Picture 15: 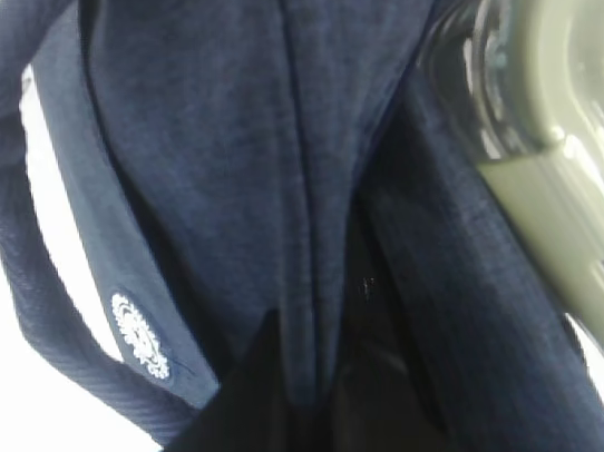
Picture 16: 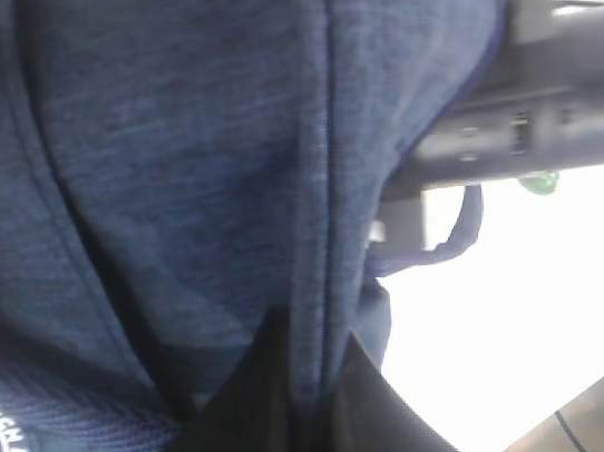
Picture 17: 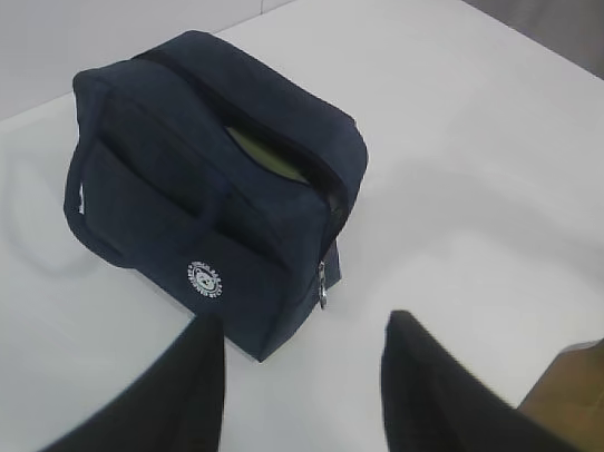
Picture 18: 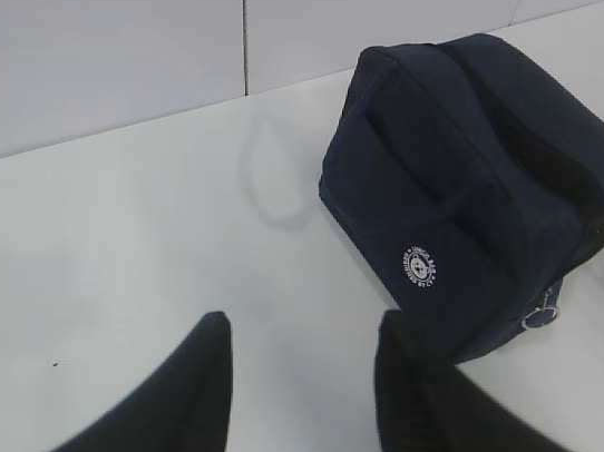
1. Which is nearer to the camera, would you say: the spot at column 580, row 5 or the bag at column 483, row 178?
The bag at column 483, row 178
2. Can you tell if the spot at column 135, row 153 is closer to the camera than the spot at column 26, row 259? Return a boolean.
False
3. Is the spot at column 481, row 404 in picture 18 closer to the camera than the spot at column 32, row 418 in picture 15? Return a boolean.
True
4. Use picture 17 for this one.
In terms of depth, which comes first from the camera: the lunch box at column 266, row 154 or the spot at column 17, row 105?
The lunch box at column 266, row 154
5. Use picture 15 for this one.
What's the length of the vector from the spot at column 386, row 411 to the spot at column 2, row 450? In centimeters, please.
28.7 cm
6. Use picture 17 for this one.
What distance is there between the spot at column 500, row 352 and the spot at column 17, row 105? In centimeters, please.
54.9 cm
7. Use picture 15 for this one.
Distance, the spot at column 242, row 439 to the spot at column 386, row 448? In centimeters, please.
1.8 cm
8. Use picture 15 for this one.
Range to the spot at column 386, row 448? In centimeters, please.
7.1 cm
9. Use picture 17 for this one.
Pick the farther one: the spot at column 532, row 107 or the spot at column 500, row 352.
The spot at column 532, row 107
